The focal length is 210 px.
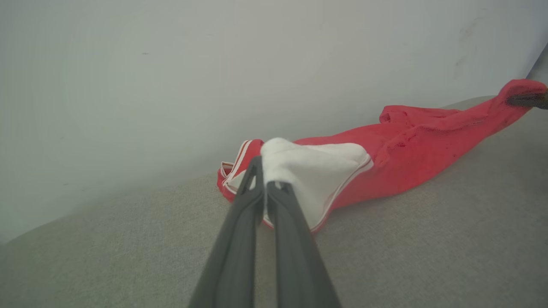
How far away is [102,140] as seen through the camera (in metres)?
0.439

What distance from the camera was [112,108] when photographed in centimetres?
40.9

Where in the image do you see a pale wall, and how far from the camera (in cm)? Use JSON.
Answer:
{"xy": [171, 63], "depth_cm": 39.0}

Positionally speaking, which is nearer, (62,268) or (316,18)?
(62,268)

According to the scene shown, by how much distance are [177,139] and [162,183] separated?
146 mm

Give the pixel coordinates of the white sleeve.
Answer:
[312,175]

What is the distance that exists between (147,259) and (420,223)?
1.042ft

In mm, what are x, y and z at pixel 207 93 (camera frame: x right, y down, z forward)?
(-140, -112, 440)

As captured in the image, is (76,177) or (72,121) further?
(76,177)

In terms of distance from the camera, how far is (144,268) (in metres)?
0.223

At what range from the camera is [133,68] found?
37.8cm

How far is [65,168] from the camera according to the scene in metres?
0.455

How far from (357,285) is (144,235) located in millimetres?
251

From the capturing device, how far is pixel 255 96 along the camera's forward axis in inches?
18.49

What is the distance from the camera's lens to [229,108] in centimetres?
47.1

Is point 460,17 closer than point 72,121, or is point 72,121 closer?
point 72,121

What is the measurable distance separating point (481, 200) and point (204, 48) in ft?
1.604

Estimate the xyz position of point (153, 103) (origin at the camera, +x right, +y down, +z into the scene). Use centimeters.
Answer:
(-24.6, -8.9, 42.3)

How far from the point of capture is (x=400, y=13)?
1.456ft
